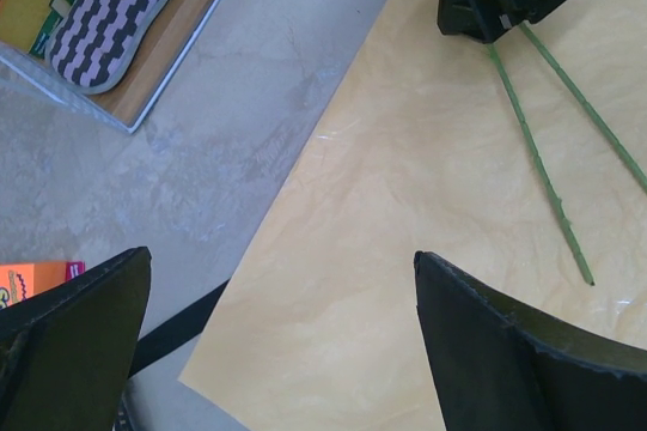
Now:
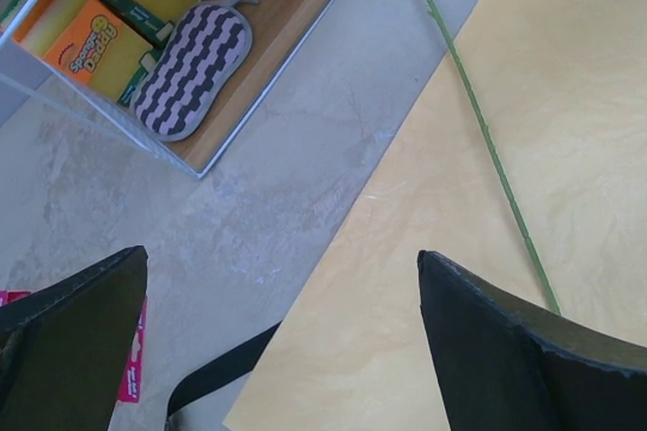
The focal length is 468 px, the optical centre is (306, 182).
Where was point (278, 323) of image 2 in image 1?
[226, 281]
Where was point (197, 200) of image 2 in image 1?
[131, 157]
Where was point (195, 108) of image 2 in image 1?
[118, 55]
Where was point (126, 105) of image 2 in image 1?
[41, 56]
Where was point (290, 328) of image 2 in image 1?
[241, 281]
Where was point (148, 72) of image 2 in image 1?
[62, 17]
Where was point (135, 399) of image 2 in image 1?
hidden
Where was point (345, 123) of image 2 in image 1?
[284, 63]
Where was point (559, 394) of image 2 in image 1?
on the gripper
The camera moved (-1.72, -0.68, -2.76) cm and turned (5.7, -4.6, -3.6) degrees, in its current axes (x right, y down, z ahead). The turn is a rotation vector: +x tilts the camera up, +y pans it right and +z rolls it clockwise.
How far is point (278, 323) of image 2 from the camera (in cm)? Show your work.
Same point in image 1: (226, 281)
Lens distortion: small
Corrected for the turn = (226, 281) rotated by (-5.7, 4.6, 3.6) degrees = (255, 325)
Shift in x = 255 - 278 = -23 px
Pixels from centre = 255 - 306 = -51 px
Depth = (focal length × move right - pixels from centre × move ahead) / shift = (468 × (-1.72) - (-51) × (-2.76)) / (-23) = (-804.96 - 140.76) / (-23) = -945.72 / (-23) = 41.1 cm
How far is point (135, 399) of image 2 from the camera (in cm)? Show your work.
Same point in image 1: hidden, so can't triangulate
Depth ≈ 43.5 cm
